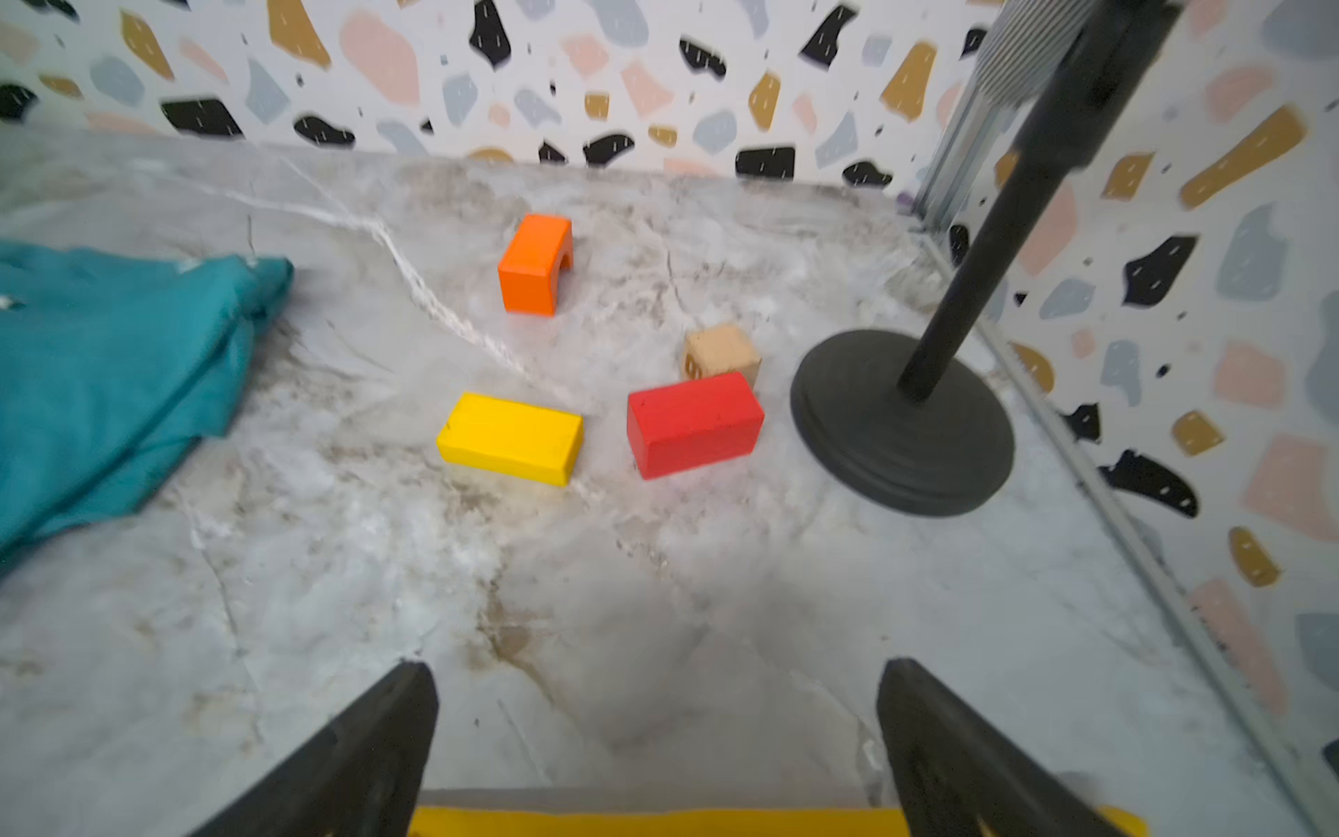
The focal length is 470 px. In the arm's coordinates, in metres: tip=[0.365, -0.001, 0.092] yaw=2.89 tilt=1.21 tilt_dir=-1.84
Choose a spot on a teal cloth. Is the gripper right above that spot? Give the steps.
Teal cloth: at (127, 338)
Where the gripper would land: (646, 760)
Gap right in the image ~ -0.253 m
Gap up in the image ~ 0.147 m
Image right, in the arm's axes = (cos(yaw), sin(yaw)) = (cos(2.89), sin(2.89)) = (-0.969, 0.249)
Image up, in the arm's axes = (-sin(yaw), cos(yaw)) = (-0.249, -0.969)
Move = gap right * image right + gap up * image up = -0.253 * (-0.969, 0.249) + 0.147 * (-0.249, -0.969) = (0.209, -0.205) m
Goal = tip + move = (0.365, -0.001) + (0.209, -0.205) = (0.574, -0.206) m
Length of the move = sqrt(0.209**2 + (-0.205)**2) = 0.293 m
Lined up (within 0.02 m)? 0.293 >= 0.02, so no
